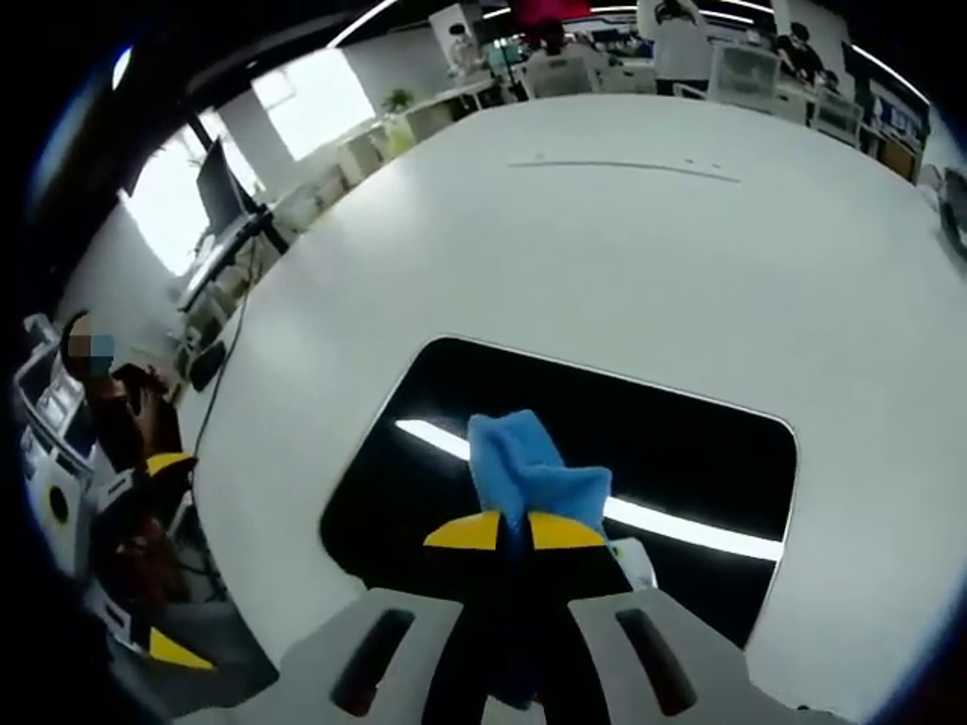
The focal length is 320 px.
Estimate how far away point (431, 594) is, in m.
0.060
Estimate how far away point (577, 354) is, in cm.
17.9
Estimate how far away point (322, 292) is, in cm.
33.6
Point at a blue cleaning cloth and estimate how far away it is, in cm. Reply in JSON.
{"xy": [519, 468], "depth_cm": 11.3}
